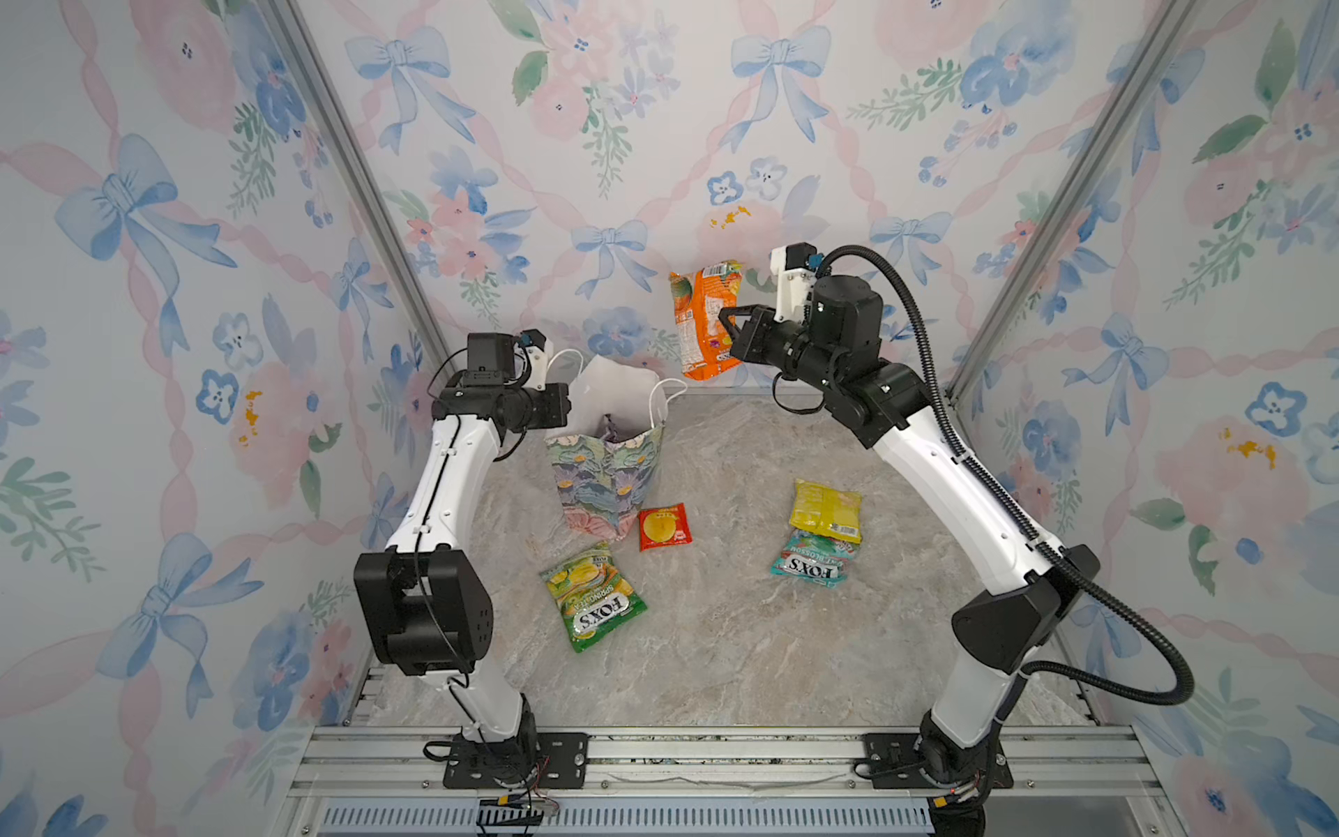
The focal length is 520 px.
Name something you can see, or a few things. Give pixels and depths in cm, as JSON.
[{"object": "small red snack packet", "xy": [662, 528], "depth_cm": 98.9}, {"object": "green Fox's candy bag", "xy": [595, 600], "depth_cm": 88.2}, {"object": "floral paper gift bag", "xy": [605, 461], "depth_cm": 82.8}, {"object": "teal Fox's candy bag", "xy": [822, 559], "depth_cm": 91.9}]
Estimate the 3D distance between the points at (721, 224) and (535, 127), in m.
0.351
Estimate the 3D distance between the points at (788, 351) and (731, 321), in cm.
12.2
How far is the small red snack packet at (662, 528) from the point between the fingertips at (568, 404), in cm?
29.6
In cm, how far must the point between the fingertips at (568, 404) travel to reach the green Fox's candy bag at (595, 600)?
33.3
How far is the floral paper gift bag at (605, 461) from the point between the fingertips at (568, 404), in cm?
12.4
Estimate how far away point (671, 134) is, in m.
0.850
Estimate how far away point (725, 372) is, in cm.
74.2
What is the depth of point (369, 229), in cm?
91.6
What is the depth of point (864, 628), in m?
0.883
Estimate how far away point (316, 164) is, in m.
0.789
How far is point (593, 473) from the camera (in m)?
0.867
